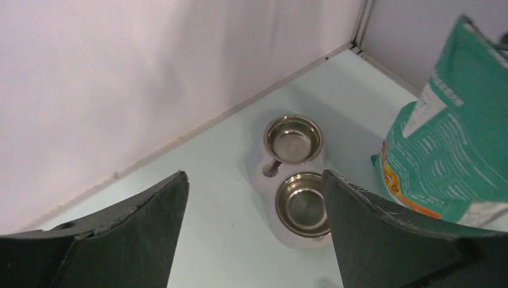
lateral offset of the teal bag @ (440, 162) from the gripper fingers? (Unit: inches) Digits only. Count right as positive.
+9.7
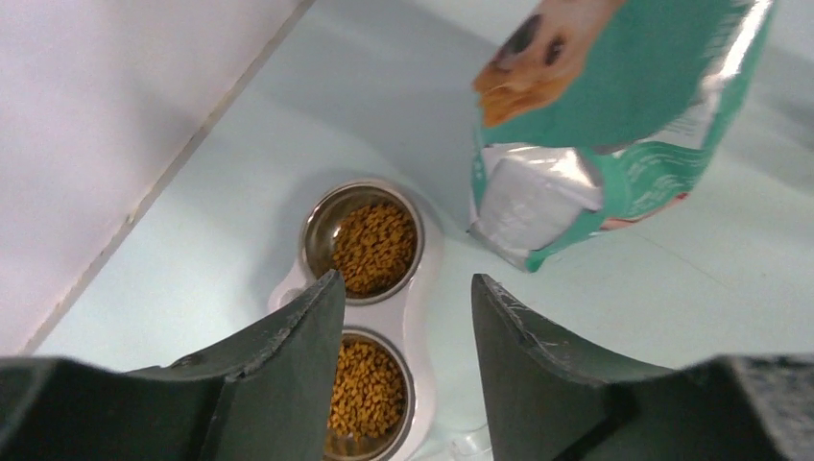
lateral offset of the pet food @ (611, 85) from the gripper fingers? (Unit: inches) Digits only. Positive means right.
+4.0
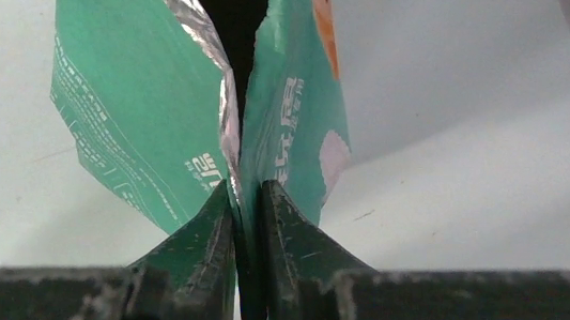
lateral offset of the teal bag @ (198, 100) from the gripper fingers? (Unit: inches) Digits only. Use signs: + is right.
-0.6
